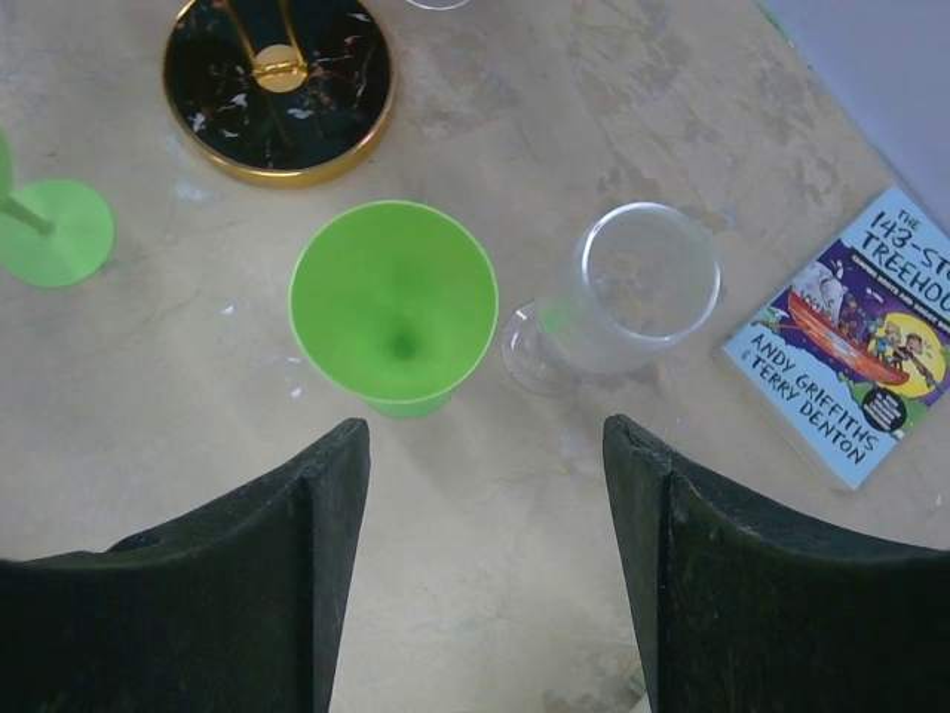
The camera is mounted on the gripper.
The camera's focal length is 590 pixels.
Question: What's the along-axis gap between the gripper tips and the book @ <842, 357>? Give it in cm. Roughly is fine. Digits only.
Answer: 18

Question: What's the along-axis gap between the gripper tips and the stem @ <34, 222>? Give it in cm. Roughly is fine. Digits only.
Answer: 21

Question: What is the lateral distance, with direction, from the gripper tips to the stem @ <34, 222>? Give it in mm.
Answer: 280 to the left

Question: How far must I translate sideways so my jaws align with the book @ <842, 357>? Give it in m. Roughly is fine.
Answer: 0.26 to the right

